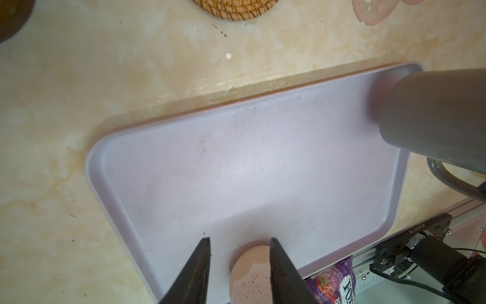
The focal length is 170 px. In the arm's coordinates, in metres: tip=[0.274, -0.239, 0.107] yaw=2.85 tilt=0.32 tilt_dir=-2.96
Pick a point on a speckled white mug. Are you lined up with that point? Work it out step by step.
Speckled white mug: pixel (250, 273)
Going straight down, the gripper lands at: (212, 171)
Error right in the picture ≈ 0.032 m
Error up in the picture ≈ -0.110 m
Picture right, in the arm's axes = (cos(yaw), sin(yaw)) = (cos(2.85), sin(2.85)) = (-0.958, 0.287)
Picture up, in the arm's axes = (-sin(yaw), cos(yaw)) = (-0.287, -0.958)
Move = error right × picture right + error up × picture up = 0.032 × (-0.958, 0.287) + (-0.110) × (-0.287, -0.958) = (0.001, 0.115) m
Goal = tip + move = (0.274, -0.239) + (0.001, 0.115) = (0.275, -0.124) m
Length of the move = √(0.001² + 0.115²) = 0.115 m
Lined up (within 0.02 m)? 0.115 ≥ 0.02, so no
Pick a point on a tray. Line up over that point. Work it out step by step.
Tray: pixel (237, 157)
Going straight down, the gripper lands at: (212, 171)
Error right in the picture ≈ 0.027 m
Error up in the picture ≈ 0.011 m
Picture right, in the arm's axes = (cos(yaw), sin(yaw)) = (cos(2.85), sin(2.85)) = (-0.958, 0.287)
Picture up, in the arm's axes = (-sin(yaw), cos(yaw)) = (-0.287, -0.958)
Move = error right × picture right + error up × picture up = 0.027 × (-0.958, 0.287) + 0.011 × (-0.287, -0.958) = (-0.029, -0.003) m
Goal = tip + move = (0.274, -0.239) + (-0.029, -0.003) = (0.245, -0.242) m
Length of the move = √((-0.029)² + (-0.003)²) = 0.029 m
Lined up before the move (within 0.02 m)? 0.029 ≥ 0.02, so no
